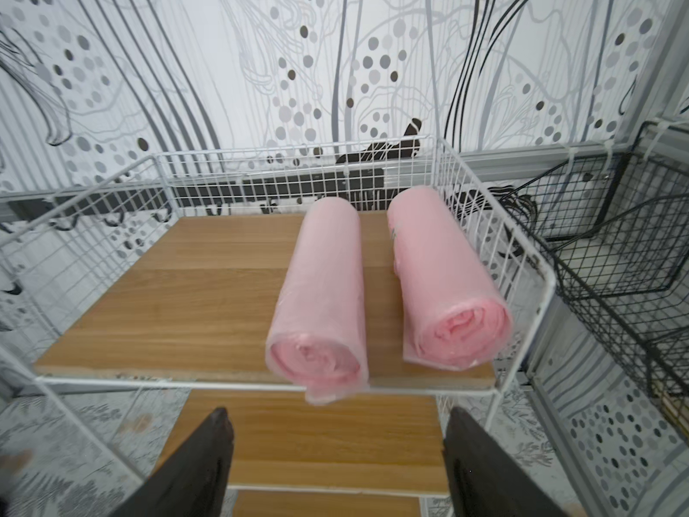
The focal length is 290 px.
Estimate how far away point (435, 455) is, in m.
0.27
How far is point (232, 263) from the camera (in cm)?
26.2
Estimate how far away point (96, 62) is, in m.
0.34
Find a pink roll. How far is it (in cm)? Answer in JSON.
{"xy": [459, 319], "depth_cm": 15.2}
